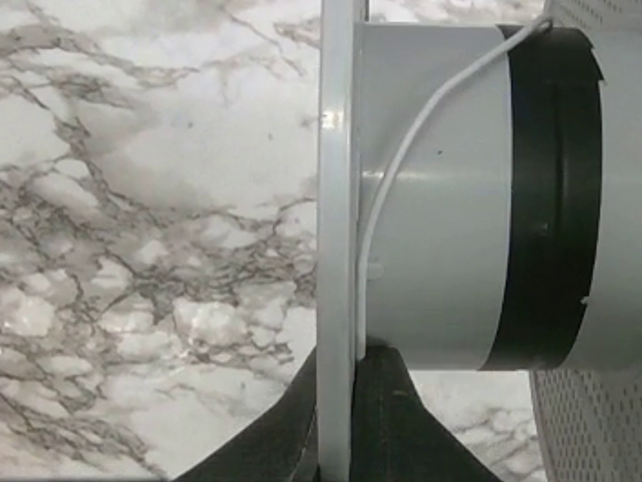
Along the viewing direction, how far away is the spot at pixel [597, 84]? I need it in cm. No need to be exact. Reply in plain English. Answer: 14cm from the camera.
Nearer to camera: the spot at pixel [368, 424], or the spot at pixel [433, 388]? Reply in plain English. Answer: I'd say the spot at pixel [368, 424].
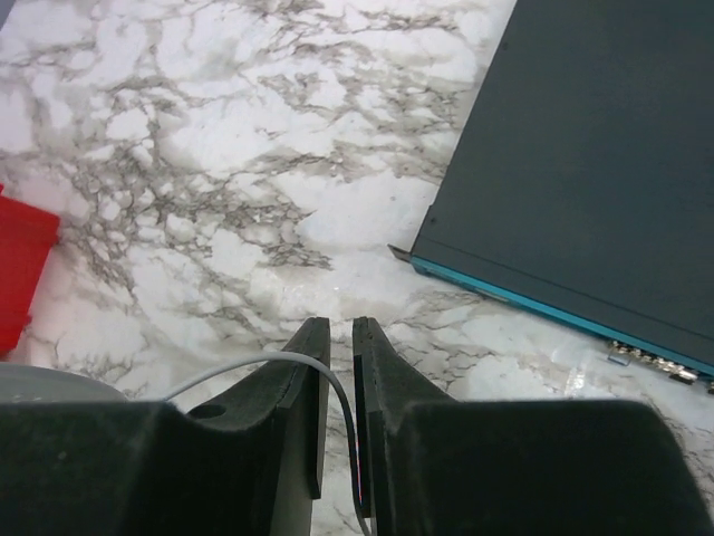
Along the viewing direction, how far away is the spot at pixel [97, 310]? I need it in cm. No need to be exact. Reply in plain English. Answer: 44cm from the camera.
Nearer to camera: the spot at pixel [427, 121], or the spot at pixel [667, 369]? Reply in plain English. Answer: I'd say the spot at pixel [667, 369].
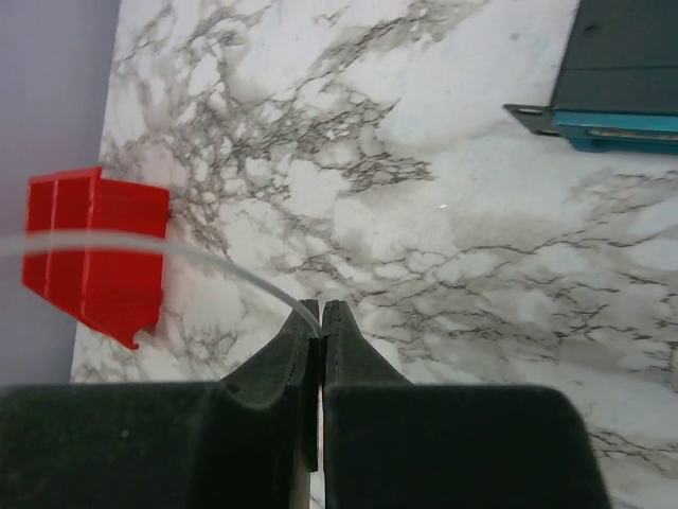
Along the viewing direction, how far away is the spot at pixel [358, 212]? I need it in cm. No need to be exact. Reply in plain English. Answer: 28cm from the camera.
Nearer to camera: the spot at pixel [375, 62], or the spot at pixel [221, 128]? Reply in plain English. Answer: I'd say the spot at pixel [375, 62].
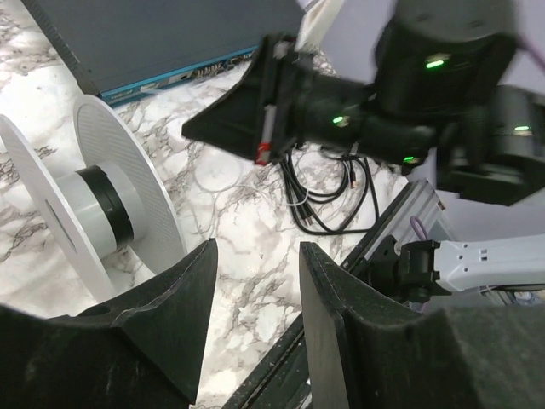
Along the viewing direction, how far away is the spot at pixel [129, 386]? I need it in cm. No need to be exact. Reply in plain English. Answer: 6cm from the camera.
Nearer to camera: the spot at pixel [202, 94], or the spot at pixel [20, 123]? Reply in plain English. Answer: I'd say the spot at pixel [20, 123].
